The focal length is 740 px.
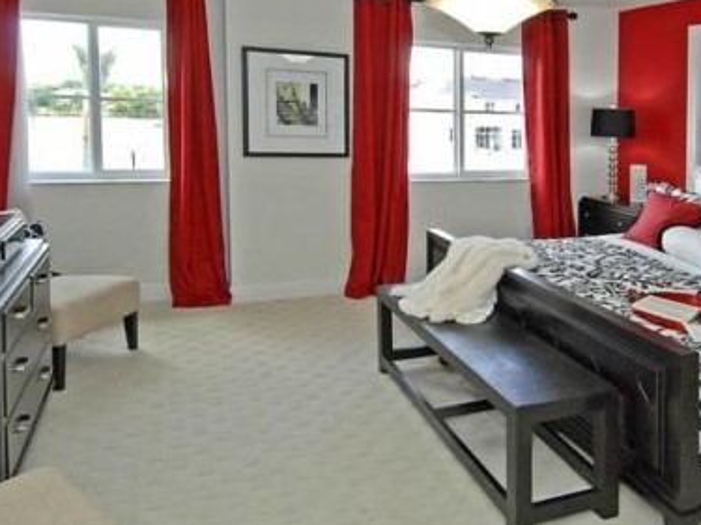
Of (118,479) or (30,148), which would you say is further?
(30,148)

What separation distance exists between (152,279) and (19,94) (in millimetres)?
1486

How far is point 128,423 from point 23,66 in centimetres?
272

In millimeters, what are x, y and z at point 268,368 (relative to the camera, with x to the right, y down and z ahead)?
(-430, 565, 4011)

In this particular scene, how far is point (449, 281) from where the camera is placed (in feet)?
11.1

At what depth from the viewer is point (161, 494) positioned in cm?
277

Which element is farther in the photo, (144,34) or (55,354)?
(144,34)

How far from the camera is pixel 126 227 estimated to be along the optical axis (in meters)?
5.36

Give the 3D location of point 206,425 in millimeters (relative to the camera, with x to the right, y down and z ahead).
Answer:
(-621, 709, 3328)

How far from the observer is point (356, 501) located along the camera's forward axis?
2.63 metres

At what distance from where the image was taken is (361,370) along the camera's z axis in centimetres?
394

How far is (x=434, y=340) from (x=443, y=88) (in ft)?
11.1

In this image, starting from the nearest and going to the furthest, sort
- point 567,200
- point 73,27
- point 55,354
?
point 55,354 → point 73,27 → point 567,200

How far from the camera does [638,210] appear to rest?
535 cm

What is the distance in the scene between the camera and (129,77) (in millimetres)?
5318

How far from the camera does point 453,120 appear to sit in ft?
19.7

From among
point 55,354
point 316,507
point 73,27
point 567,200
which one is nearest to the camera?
point 316,507

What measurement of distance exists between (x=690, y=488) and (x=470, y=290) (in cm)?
135

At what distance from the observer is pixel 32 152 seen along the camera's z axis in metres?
5.20

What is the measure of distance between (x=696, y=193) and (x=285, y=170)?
2.86m

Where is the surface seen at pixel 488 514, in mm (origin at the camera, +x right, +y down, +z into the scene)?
(472, 857, 2495)

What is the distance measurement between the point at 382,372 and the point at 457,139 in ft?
9.08

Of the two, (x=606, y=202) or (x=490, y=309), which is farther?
(x=606, y=202)
